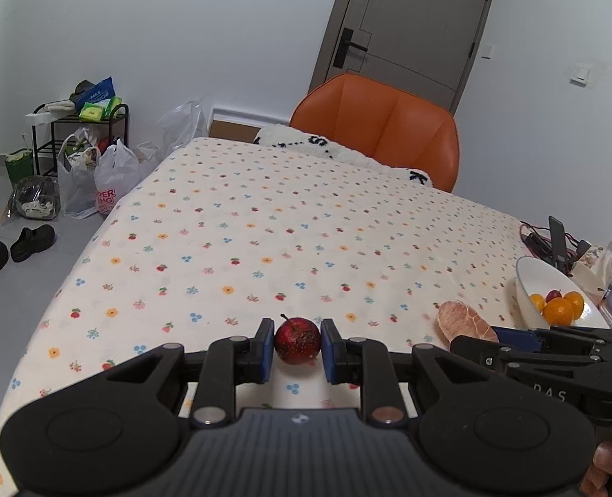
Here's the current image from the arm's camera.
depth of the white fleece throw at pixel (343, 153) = 75 centimetres
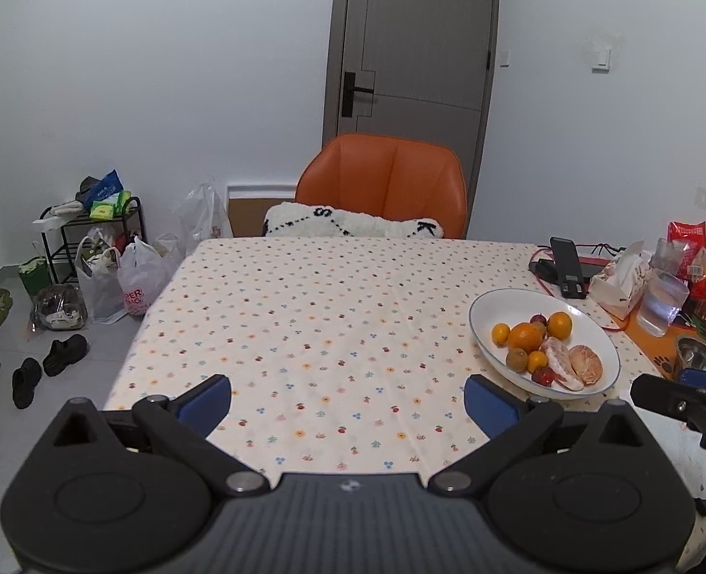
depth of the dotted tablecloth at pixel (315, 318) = 44 centimetres
